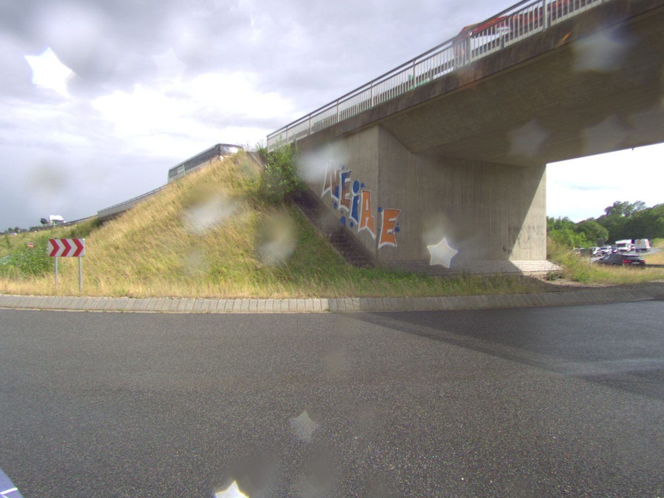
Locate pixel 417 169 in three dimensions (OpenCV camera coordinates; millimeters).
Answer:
(3401, -3116, 16964)

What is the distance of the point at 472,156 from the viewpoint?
1762 centimetres

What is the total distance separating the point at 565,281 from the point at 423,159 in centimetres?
875

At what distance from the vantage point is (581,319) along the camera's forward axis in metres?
8.60

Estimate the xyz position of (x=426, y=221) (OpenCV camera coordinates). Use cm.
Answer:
(384, -110, 1727)

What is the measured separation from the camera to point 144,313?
8978 mm

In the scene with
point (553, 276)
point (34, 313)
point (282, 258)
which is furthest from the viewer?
point (553, 276)

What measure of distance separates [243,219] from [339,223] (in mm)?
4099

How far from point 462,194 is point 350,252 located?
6.13 metres

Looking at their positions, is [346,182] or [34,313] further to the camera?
[346,182]

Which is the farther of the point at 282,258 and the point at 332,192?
the point at 332,192

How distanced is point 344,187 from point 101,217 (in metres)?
54.2

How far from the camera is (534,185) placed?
2160 centimetres

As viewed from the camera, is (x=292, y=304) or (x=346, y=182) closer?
(x=292, y=304)

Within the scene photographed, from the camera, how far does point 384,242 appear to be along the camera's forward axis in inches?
629

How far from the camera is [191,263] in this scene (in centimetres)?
1364

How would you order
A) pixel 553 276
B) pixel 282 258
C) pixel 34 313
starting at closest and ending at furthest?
1. pixel 34 313
2. pixel 282 258
3. pixel 553 276

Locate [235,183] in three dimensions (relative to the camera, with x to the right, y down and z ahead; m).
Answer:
(-4.45, -2.93, 18.83)

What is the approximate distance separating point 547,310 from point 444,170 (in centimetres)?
917

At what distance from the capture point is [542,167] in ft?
71.9

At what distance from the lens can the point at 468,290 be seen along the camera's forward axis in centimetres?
1101

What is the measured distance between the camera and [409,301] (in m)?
9.57

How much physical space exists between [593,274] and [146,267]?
20513 millimetres
